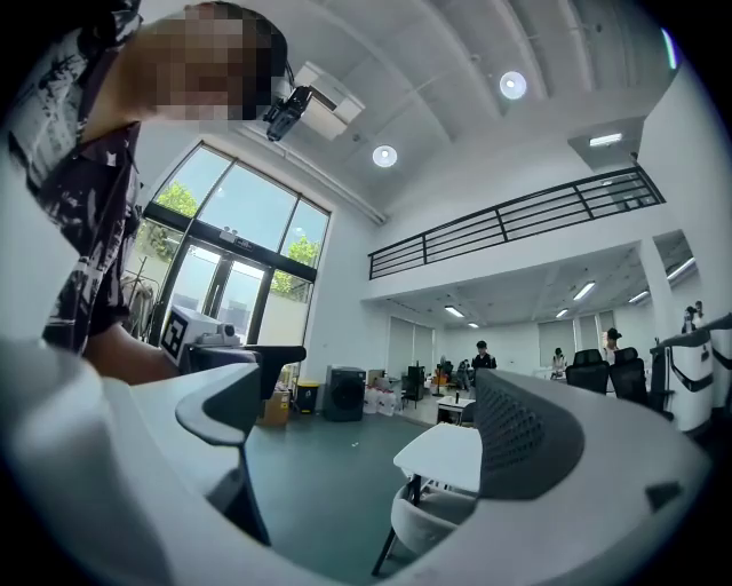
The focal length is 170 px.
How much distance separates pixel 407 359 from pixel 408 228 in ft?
14.219

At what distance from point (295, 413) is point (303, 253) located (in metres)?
3.316

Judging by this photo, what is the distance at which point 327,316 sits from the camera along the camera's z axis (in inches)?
146.12

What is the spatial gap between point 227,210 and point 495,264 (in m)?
4.995

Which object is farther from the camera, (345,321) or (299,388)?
(345,321)

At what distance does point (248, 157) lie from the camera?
290.6cm

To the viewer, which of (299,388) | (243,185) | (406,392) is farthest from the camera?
(406,392)

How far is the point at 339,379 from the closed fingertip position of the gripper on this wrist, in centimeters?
304.8

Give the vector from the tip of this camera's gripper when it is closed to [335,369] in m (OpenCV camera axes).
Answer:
(-0.473, 1.349, 2.659)

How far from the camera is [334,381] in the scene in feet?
8.770

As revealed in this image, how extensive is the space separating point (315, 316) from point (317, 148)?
451.2 centimetres

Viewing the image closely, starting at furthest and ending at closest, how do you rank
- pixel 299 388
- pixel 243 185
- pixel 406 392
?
pixel 406 392, pixel 243 185, pixel 299 388

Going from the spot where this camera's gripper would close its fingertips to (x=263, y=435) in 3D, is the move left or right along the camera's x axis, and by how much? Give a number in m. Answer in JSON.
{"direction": "left", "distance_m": 1.233}

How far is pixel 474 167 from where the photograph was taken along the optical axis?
124.63 inches

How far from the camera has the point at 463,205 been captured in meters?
3.239

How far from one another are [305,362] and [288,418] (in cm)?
110.8

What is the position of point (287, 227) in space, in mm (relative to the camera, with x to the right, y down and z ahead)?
(-1730, -1370, 3619)

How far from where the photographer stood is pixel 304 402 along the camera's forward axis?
2.612 m

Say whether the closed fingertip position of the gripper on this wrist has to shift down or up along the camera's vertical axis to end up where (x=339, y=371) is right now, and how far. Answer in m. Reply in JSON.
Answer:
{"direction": "down", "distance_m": 1.391}

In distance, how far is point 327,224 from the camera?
4.426m

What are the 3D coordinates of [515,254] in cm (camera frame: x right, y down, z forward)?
(234.6, -50.6, 213.6)

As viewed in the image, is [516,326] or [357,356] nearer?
[357,356]

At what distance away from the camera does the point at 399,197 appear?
4765 millimetres

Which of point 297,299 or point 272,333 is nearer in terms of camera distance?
point 272,333

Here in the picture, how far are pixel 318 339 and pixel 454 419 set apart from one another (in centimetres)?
289.0

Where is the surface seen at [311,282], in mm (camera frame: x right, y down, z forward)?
(-1190, -119, 3840)

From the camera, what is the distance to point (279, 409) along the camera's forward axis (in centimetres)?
205.7
